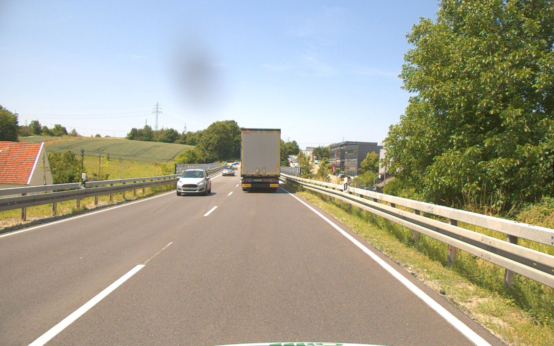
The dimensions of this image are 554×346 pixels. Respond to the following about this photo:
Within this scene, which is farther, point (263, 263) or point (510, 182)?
point (510, 182)

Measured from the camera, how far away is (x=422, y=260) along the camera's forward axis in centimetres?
822

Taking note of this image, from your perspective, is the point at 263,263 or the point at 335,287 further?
the point at 263,263

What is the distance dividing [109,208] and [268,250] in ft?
35.5

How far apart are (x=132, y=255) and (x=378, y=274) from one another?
429 cm

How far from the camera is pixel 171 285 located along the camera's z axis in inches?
244

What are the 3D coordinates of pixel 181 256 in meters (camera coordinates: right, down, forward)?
(-1.79, 1.47, 8.32)

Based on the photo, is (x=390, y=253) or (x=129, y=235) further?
(x=129, y=235)

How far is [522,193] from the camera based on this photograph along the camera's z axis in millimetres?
16392

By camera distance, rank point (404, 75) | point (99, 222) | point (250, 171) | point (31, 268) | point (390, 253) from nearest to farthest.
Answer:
point (31, 268) → point (390, 253) → point (99, 222) → point (404, 75) → point (250, 171)

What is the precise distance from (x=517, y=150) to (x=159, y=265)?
42.6 feet

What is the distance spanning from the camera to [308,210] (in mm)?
17917

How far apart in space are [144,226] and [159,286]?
261 inches

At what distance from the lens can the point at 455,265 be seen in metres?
7.66

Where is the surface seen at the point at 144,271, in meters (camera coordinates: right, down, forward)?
(-2.06, 1.45, 7.02)

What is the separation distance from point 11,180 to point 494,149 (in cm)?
6526

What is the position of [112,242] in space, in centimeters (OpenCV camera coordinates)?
(-350, 143, 968)

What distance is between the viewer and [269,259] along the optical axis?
7951mm

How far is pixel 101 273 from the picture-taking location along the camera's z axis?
6.87 m

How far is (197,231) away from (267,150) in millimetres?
17963

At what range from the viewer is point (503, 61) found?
50.8ft

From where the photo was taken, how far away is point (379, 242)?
1014cm

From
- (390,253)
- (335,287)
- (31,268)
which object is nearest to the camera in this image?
(335,287)
